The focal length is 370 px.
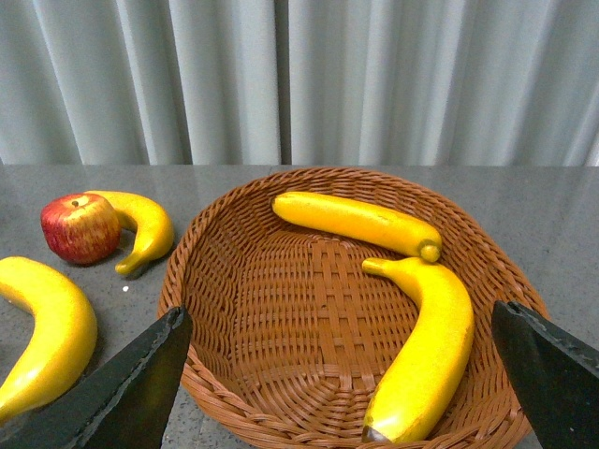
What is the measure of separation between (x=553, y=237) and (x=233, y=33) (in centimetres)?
52.6

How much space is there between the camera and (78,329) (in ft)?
0.89

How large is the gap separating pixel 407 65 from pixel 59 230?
54.0 centimetres

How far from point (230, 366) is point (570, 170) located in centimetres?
66.0

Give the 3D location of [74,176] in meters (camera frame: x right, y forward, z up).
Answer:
(-0.371, 0.609, 0.087)

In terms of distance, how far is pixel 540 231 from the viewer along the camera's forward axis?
45.0 centimetres

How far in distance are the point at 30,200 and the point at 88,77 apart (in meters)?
0.22

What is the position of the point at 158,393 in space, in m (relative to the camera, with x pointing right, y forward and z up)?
(-0.031, 0.082, -0.037)

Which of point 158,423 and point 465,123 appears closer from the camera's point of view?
point 158,423

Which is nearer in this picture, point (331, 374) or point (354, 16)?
point (331, 374)

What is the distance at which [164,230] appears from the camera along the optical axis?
39.9 centimetres

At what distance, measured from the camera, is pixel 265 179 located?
0.42 meters

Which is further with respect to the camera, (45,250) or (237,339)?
(45,250)

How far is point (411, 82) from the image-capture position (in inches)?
24.03

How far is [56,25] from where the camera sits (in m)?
0.54

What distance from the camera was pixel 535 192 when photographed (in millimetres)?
552

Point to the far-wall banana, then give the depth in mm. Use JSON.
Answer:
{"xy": [355, 223], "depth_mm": 381}

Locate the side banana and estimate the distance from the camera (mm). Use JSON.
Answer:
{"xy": [427, 350], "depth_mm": 235}

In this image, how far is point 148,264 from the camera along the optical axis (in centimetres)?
39.2
